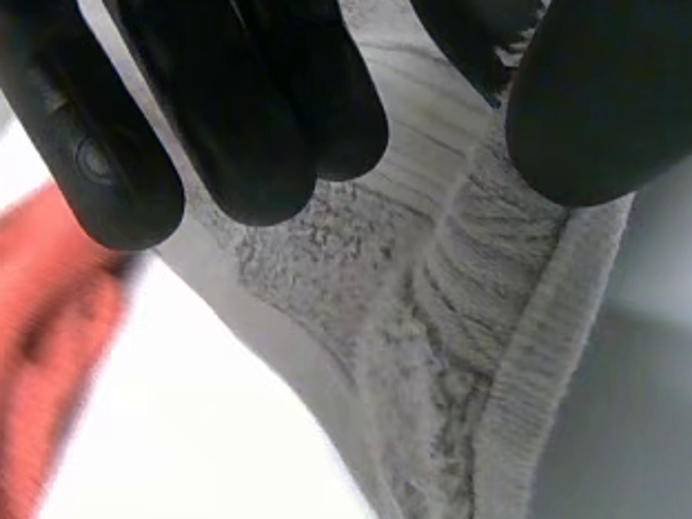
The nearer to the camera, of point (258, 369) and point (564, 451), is point (564, 451).
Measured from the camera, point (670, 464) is 186 mm away.
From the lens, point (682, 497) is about 182 mm away.
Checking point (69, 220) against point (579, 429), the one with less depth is point (579, 429).
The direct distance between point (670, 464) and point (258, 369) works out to 135 mm.
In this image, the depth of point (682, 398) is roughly 192 mm.
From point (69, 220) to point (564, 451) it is 222 mm.
